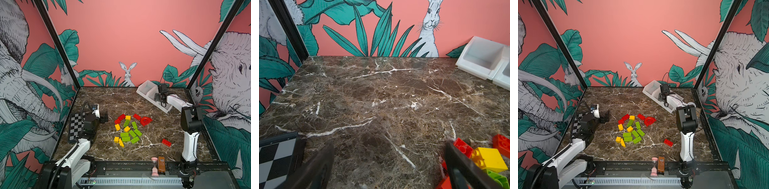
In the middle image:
1. distance left right from fingers to the yellow brick at (x=487, y=159) (centimetres)? A rough figure will do. Spell it out.
right nineteen centimetres
2. i need the depth for the yellow brick at (x=487, y=159)
Report lengths in centimetres. A rough figure will do. Spell it out.
twenty-one centimetres
